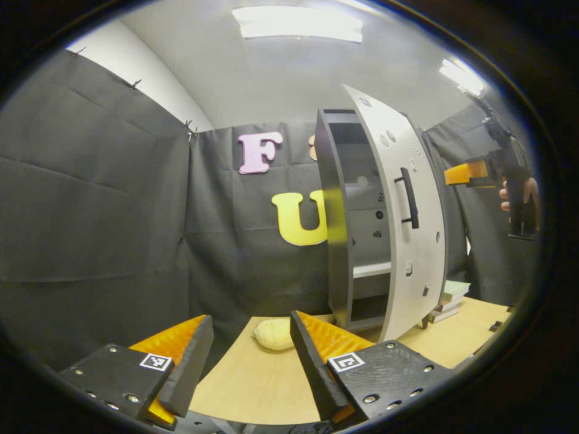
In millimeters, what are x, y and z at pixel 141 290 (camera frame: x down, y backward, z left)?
(373, -579, 621)

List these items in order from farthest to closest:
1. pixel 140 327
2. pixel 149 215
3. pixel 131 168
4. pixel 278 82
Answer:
pixel 278 82
pixel 149 215
pixel 131 168
pixel 140 327

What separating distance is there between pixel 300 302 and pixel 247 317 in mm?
331

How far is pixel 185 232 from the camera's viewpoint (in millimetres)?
996

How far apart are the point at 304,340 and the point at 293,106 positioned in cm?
286.2

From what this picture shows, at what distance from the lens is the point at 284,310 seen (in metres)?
0.979

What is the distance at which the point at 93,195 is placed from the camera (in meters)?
0.401

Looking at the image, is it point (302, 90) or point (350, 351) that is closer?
point (350, 351)

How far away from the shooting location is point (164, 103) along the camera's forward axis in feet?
3.926

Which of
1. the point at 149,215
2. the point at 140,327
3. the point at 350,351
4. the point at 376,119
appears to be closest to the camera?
the point at 350,351

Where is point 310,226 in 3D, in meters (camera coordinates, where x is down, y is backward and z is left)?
(0.060, -1.023, -0.117)

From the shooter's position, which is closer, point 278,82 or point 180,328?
point 180,328

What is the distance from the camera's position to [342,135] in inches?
31.92

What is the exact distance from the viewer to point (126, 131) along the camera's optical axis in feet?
1.807

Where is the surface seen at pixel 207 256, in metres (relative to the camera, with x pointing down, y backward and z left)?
(0.257, -0.980, 0.459)

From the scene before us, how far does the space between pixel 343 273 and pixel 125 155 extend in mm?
1047

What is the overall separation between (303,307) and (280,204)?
0.687m

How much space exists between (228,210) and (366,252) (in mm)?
786

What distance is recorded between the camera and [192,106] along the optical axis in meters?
1.820

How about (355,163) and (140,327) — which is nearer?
(140,327)

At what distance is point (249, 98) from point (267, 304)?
2630 mm

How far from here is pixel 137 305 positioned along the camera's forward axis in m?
0.525

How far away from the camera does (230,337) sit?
3.115ft
